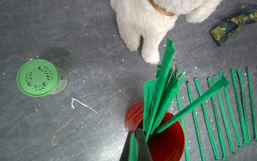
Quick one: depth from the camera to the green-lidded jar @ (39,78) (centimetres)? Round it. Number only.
21
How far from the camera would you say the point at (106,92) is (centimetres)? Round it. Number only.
27
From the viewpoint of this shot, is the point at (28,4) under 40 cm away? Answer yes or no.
yes
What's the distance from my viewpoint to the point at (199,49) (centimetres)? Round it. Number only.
32
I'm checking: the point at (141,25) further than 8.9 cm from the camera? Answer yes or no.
yes
